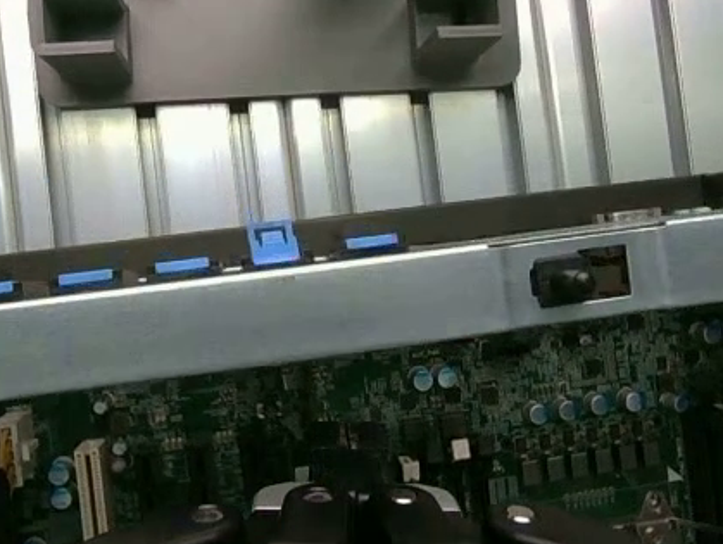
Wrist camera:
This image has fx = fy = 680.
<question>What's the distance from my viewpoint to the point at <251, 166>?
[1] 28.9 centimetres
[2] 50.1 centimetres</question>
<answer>[1] 28.9 centimetres</answer>
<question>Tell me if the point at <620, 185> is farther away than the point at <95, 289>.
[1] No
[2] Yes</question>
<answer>[2] Yes</answer>
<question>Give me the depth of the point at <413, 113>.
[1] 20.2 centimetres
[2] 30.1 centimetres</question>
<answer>[2] 30.1 centimetres</answer>
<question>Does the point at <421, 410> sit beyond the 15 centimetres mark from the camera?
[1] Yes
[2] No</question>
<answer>[1] Yes</answer>
